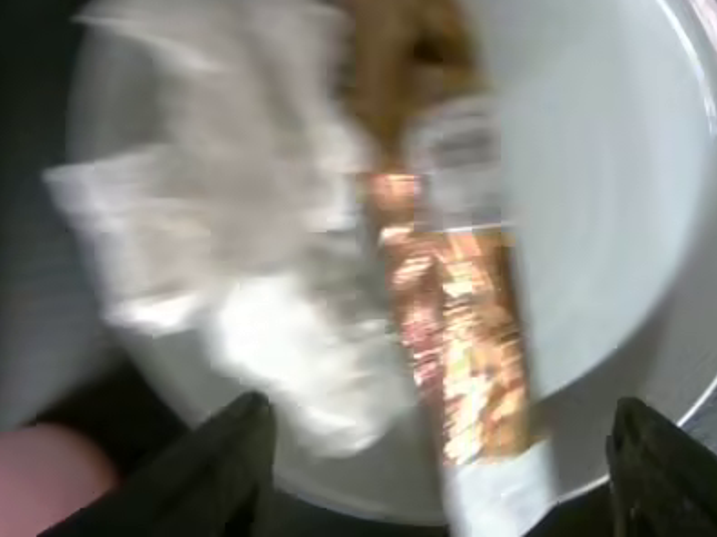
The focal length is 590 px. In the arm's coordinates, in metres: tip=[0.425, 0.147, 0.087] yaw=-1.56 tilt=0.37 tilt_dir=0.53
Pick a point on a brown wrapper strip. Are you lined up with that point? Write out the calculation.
Brown wrapper strip: at (452, 320)
Going straight down, the gripper lands at: (480, 322)
Offset right in the picture ~ -0.007 m
Offset up in the picture ~ 0.000 m
Picture right, in the arm's axes = (cos(yaw), sin(yaw)) = (cos(-1.56), sin(-1.56)) = (0.011, -1.000)
Picture up, in the arm's axes = (-sin(yaw), cos(yaw)) = (1.000, 0.011)
Move = offset right * picture right + offset up * picture up = -0.007 * (0.011, -1.000) + 0.000 * (1.000, 0.011) = (0.000, 0.007) m
New position = tip + move = (0.425, 0.147) + (0.000, 0.007) = (0.425, 0.154) m
Length of the move = sqrt(0.000**2 + 0.007**2) = 0.007 m
Lined up (within 0.02 m)? 0.007 < 0.02, so yes
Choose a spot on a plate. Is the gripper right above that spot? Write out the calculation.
Plate: at (659, 156)
Going straight down, the gripper lands at: (480, 322)
Offset right in the picture ~ 0.046 m
Offset up in the picture ~ 0.042 m
Picture right, in the arm's axes = (cos(yaw), sin(yaw)) = (cos(-1.56), sin(-1.56)) = (0.011, -1.000)
Picture up, in the arm's axes = (-sin(yaw), cos(yaw)) = (1.000, 0.011)
Move = offset right * picture right + offset up * picture up = 0.046 * (0.011, -1.000) + 0.042 * (1.000, 0.011) = (0.043, -0.046) m
New position = tip + move = (0.425, 0.147) + (0.043, -0.046) = (0.468, 0.101) m
Length of the move = sqrt(0.043**2 + (-0.046)**2) = 0.063 m
Lined up (within 0.02 m)? 0.063 >= 0.02, so no
